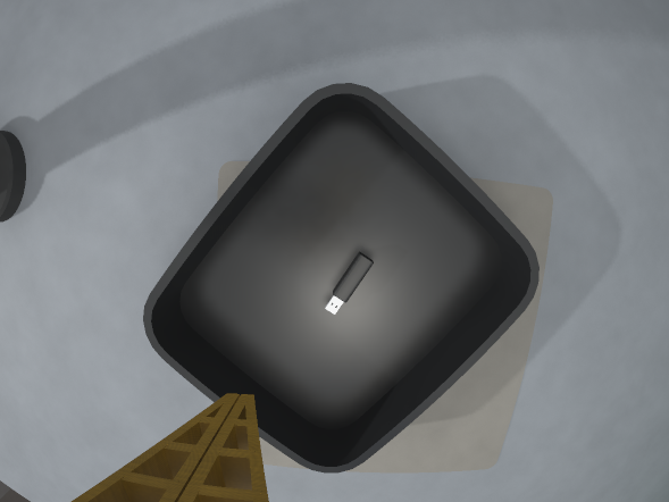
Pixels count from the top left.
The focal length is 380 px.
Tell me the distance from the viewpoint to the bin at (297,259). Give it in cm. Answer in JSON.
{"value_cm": 26}
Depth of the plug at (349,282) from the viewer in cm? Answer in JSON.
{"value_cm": 25}
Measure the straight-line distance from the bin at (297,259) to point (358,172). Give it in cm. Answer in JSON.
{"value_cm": 7}
